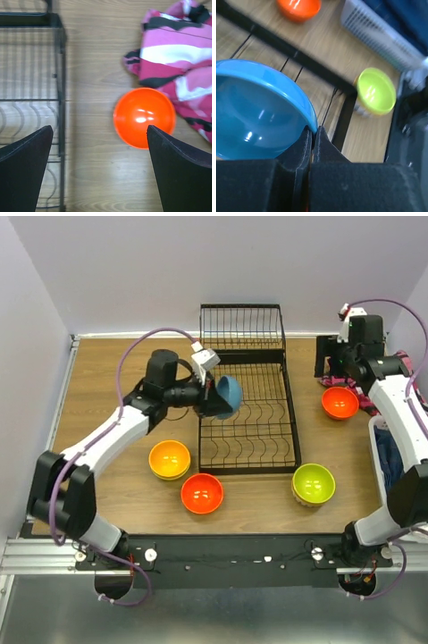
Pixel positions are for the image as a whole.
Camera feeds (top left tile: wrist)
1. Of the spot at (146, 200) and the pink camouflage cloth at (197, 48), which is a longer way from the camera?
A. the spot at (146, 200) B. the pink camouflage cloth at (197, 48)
A
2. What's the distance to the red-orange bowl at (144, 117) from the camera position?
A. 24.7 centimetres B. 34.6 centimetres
B
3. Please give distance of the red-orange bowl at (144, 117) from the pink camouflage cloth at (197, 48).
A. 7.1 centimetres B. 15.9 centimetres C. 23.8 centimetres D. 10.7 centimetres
B
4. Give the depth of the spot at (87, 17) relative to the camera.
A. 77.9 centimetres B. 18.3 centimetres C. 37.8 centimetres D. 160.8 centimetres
C
